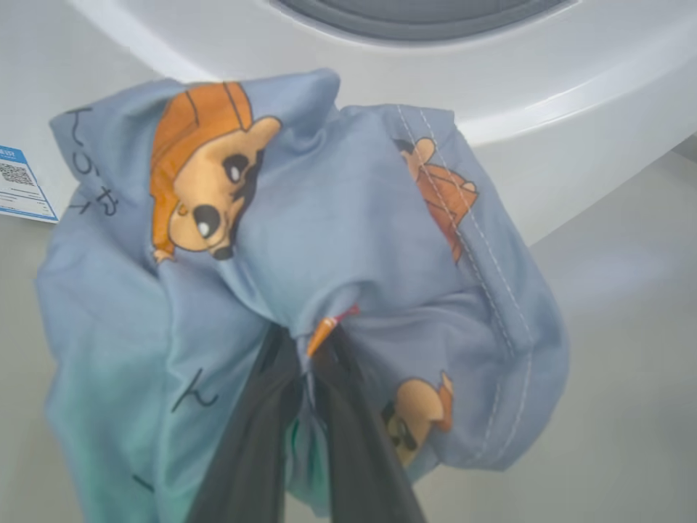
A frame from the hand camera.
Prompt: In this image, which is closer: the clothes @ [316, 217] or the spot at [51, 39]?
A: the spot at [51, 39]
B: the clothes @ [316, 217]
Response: B

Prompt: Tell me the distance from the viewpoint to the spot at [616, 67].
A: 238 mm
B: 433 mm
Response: A

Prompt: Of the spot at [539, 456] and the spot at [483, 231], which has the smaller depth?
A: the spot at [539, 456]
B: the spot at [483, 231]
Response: B

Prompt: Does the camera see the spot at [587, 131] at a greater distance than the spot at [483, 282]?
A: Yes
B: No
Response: A

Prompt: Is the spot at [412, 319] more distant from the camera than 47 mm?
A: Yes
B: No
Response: A

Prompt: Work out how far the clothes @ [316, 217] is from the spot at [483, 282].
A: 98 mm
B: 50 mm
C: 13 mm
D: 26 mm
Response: B

